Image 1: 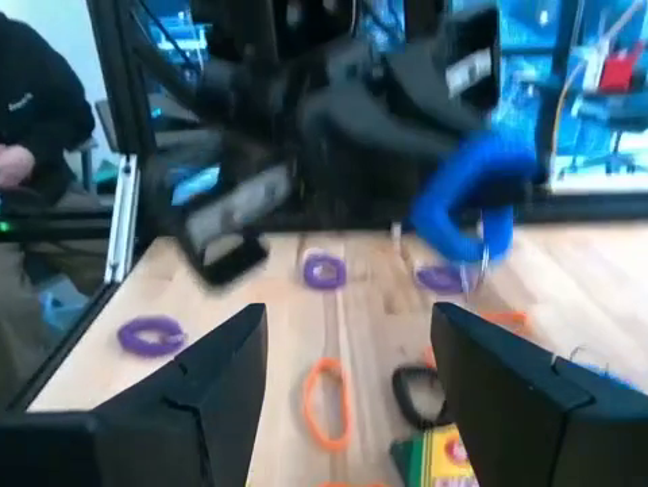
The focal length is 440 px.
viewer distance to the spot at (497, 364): 0.076 m
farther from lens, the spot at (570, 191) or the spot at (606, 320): The spot at (570, 191)
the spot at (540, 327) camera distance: 0.377 m
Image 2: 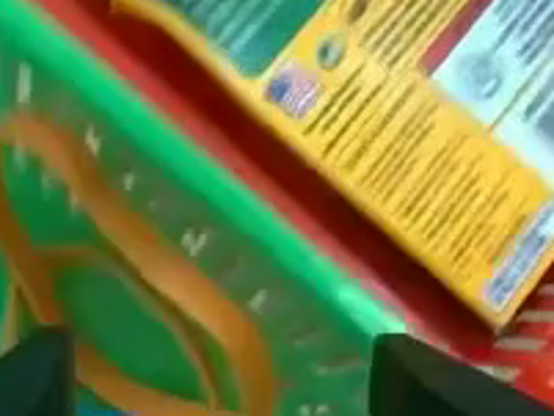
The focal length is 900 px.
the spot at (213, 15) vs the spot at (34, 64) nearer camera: The spot at (34, 64)
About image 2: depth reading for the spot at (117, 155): 0.130 m
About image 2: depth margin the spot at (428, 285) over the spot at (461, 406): 0.090 m
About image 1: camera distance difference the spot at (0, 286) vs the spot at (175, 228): 0.851 m
